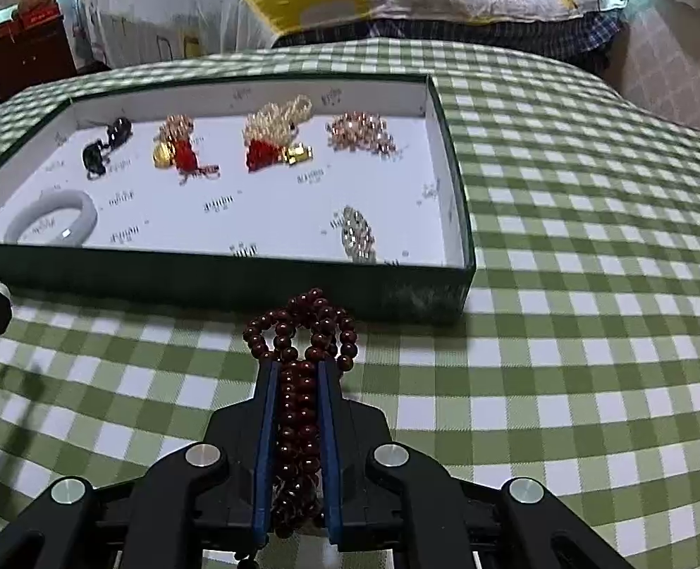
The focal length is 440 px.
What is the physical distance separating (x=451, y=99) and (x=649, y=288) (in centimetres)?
23.6

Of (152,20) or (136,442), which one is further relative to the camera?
(152,20)

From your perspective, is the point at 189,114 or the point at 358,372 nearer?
the point at 358,372

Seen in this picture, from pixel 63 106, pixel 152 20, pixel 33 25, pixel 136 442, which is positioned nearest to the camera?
pixel 136 442

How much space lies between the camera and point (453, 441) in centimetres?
14.9

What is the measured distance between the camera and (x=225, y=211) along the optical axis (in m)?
0.24

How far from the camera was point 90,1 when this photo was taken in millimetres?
1342

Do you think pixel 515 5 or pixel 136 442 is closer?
pixel 136 442

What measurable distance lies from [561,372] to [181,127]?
302 mm

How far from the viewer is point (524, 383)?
0.17 m

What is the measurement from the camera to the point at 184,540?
0.183 feet

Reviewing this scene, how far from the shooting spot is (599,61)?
4.116ft

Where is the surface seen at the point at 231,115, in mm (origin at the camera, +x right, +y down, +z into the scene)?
(-95, -139, 328)

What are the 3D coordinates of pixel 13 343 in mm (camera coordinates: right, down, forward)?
(-169, 33, 171)

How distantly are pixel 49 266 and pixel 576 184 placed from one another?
325 millimetres

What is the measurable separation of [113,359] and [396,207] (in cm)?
16.7

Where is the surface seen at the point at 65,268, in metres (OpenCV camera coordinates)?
(-0.137, -0.006, 0.179)

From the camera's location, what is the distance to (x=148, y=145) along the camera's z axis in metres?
0.30

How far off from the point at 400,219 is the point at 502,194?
73mm

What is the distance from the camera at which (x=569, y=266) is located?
0.21 meters

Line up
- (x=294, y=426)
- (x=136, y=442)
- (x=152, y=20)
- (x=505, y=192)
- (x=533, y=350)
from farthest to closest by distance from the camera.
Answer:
1. (x=152, y=20)
2. (x=505, y=192)
3. (x=533, y=350)
4. (x=136, y=442)
5. (x=294, y=426)

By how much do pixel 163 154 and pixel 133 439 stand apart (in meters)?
0.21

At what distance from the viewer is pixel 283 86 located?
0.31 meters
